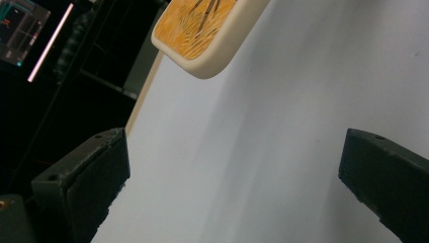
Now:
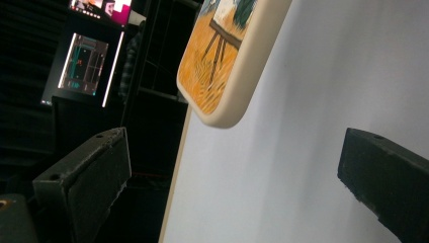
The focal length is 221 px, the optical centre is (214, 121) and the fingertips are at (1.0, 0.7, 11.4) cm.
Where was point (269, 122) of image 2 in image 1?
[225, 116]
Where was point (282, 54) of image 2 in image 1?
[248, 56]
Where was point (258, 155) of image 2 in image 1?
[210, 148]
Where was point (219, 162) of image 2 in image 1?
[166, 154]
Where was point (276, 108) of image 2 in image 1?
[234, 104]
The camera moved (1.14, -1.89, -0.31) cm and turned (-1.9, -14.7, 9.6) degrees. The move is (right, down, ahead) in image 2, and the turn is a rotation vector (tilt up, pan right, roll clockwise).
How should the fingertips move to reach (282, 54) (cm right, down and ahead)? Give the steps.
In image 1: (248, 56)
Lens distortion: small
With the camera's turn undone = (248, 56) rotated by (1.9, 14.7, -9.6) degrees = (297, 33)
Parallax in y = 33 - 54 = -21 px
Pixels from centre = 33 - 121 = -88 px
Depth = (focal length × move down - pixels from centre × move ahead) / parallax = (221 × (-1.89) - (-88) × (-0.31)) / (-21) = (-417.69 - 27.28) / (-21) = -444.97 / (-21) = 21.2 cm
Right of the camera = (x - centre x) × depth / focal length = (282 - 214) × 21.2 / 221 = 6.5 cm
Down from the camera = (y - centre y) × depth / focal length = (54 - 121) × 21.2 / 221 = -6.4 cm
Offset = (right, down, depth) - fingertips = (6.5, -6.4, 21.2) - (1.0, 0.7, 11.4) = (5.5, -7.1, 9.8) cm
Is that point where the fingertips would close? no
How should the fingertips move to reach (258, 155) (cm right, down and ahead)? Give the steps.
In image 1: (210, 148)
Lens distortion: small
With the camera's turn undone = (210, 148) rotated by (1.9, 14.7, -9.6) degrees = (272, 137)
Parallax in y = 137 - 155 = -18 px
Pixels from centre = 137 - 121 = 16 px
Depth = (focal length × move down - pixels from centre × move ahead) / parallax = (221 × (-1.89) - 16 × (-0.31)) / (-18) = (-417.69 - (-4.96)) / (-18) = -412.73 / (-18) = 22.9 cm
Right of the camera = (x - centre x) × depth / focal length = (258 - 214) × 22.9 / 221 = 4.6 cm
Down from the camera = (y - centre y) × depth / focal length = (155 - 121) × 22.9 / 221 = 3.5 cm
Offset = (right, down, depth) - fingertips = (4.6, 3.5, 22.9) - (1.0, 0.7, 11.4) = (3.6, 2.8, 11.5) cm
Is that point where the fingertips would close? no
